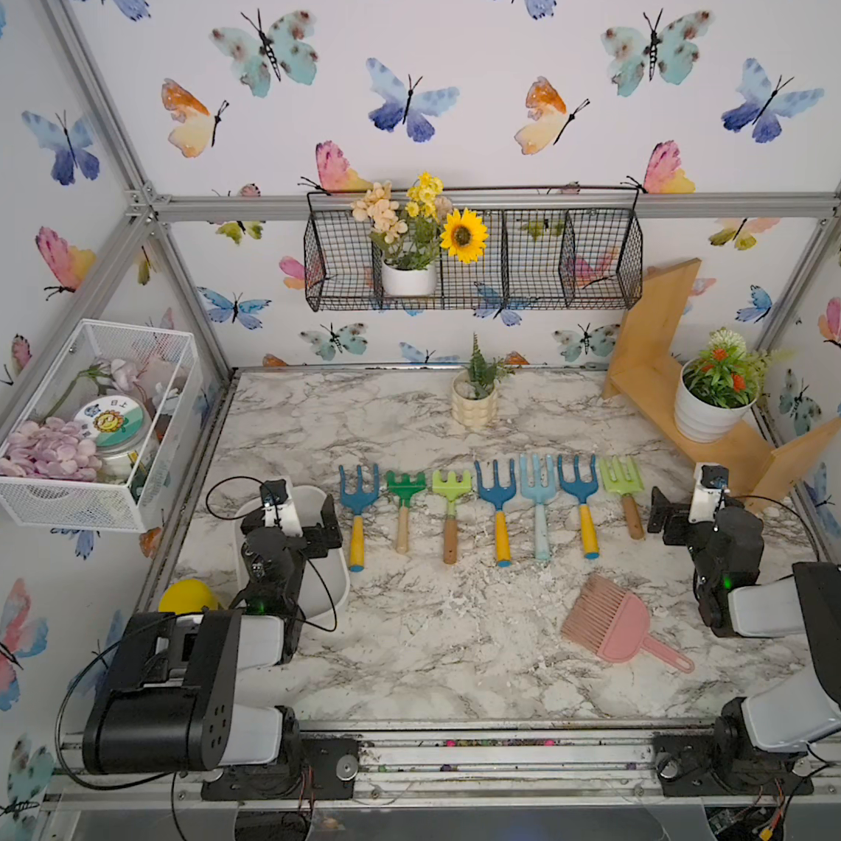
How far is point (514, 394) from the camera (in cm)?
119.7
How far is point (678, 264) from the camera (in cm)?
100.3
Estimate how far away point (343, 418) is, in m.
1.16
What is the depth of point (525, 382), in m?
1.22
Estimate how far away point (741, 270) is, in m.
1.05
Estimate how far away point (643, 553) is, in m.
0.96
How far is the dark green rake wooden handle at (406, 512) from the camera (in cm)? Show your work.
True span ≈ 15.3 cm
Opposite edges: (406, 472), (406, 553)
Apparent span = 553 - 472 = 81 px
Focal length ≈ 560 px
Depth = focal length * true span / apparent span = 560 * 15.3 / 81 = 105.8 cm
